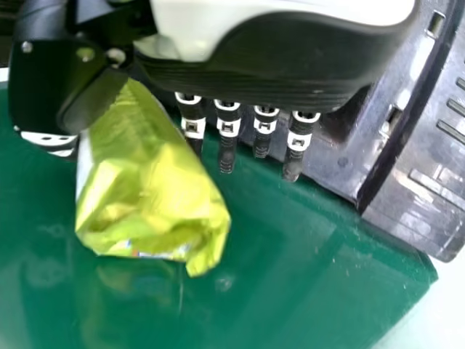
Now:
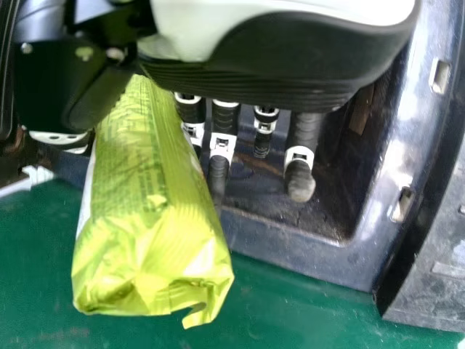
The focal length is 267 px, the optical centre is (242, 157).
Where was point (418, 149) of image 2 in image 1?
[407, 77]
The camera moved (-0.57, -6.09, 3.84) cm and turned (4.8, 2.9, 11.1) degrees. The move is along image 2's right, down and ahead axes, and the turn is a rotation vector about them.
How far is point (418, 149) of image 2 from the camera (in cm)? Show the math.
In image 1: (407, 77)
Lens distortion: too large to triangulate
Estimated depth ≈ 13.8 cm
